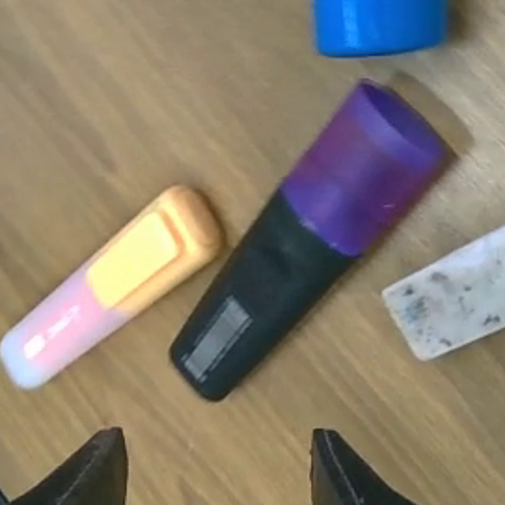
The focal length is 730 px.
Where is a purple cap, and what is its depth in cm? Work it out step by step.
Location: (377, 155)
Edges: (315, 232), (413, 109)
Size in pixels = sqrt((413 - 315)**2 + (232 - 109)**2) = 157 px
Physical size ~ 3.5 cm
Depth = focal length * physical size / size in pixels = 730 * 3.5 / 157 = 16.3 cm
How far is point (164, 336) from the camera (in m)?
0.243
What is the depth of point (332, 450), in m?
0.129
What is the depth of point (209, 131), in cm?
20.5
